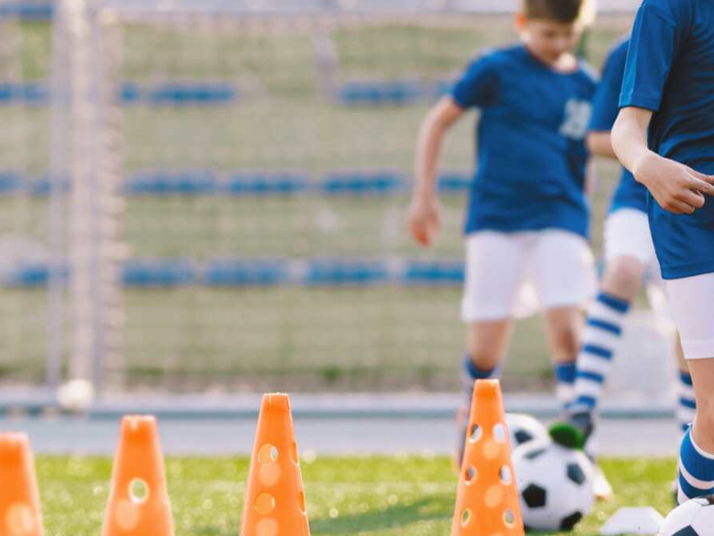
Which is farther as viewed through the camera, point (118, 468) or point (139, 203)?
point (139, 203)

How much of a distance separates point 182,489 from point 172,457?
303 cm

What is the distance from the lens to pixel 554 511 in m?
10.6

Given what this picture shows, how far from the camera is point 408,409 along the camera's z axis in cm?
2176

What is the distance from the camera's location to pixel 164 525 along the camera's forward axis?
567 centimetres

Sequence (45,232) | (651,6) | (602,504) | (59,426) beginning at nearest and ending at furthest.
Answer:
(651,6)
(602,504)
(59,426)
(45,232)

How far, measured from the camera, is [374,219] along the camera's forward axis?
989 inches

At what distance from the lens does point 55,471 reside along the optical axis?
15.1 metres

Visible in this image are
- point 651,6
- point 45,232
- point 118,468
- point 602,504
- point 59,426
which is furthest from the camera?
point 45,232

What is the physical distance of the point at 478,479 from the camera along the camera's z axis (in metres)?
8.30

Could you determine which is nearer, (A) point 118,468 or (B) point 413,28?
(A) point 118,468

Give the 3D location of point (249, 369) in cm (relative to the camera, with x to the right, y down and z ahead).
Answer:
(-76, 72, 2505)

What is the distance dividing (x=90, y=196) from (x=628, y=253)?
32.5 ft

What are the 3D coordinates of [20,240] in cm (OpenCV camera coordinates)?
(-238, -19, 2483)

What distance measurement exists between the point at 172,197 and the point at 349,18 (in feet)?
5.95

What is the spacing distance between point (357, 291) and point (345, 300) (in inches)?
4.2

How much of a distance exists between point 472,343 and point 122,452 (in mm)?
7892

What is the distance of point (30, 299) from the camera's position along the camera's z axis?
2477cm

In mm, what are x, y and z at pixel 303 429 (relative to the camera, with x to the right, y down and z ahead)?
(-312, 947, 20615)

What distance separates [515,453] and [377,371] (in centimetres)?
1397

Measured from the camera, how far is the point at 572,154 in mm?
13355

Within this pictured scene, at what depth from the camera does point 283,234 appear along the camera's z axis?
25.2m

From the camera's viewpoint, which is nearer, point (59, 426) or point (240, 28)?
point (59, 426)
